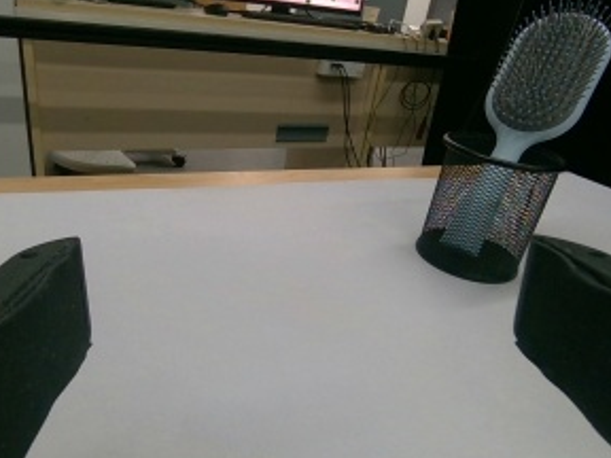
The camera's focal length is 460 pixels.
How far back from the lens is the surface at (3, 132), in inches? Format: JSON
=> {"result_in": 46.8}
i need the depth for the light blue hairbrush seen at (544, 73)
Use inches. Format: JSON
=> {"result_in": 15.3}
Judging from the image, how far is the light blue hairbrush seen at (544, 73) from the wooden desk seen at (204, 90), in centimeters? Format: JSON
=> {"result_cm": 121.6}
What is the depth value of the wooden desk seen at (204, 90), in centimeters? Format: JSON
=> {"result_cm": 144.5}
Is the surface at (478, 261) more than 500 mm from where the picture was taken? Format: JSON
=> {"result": false}
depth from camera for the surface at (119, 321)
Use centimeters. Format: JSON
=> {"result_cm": 25.9}
